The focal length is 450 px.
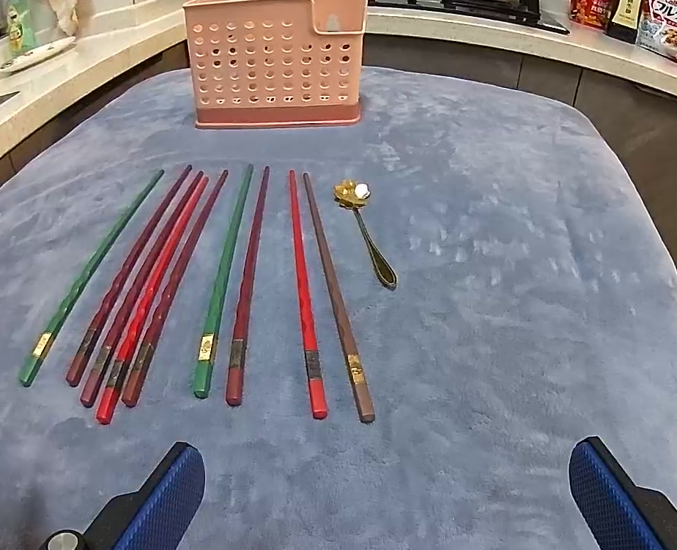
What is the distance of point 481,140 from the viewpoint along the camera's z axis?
45.5 cm

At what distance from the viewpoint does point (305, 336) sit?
0.257m

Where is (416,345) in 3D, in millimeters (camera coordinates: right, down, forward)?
(44, 40, 255)

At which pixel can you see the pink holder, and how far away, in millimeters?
[275,64], 431 millimeters

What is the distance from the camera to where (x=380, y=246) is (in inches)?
12.59

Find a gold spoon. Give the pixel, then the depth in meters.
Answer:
(367,236), 0.329 meters

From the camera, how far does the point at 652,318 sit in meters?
0.265

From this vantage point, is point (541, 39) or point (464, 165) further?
point (541, 39)

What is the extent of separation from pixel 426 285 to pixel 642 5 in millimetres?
1116

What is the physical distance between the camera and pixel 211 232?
13.17 inches

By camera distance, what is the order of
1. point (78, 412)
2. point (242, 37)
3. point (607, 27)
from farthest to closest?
point (607, 27) → point (242, 37) → point (78, 412)

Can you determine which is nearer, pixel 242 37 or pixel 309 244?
pixel 309 244

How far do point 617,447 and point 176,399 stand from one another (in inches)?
9.50

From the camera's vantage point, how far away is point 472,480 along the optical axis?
19.2 cm

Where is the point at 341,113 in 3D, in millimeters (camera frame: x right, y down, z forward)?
(1, -176, 474)

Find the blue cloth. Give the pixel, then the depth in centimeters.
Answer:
[495,342], 25.4 centimeters

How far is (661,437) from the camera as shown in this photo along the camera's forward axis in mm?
199

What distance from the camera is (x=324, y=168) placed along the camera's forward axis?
403 mm

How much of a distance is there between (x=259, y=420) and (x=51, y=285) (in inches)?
8.06

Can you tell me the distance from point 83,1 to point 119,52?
1.244ft
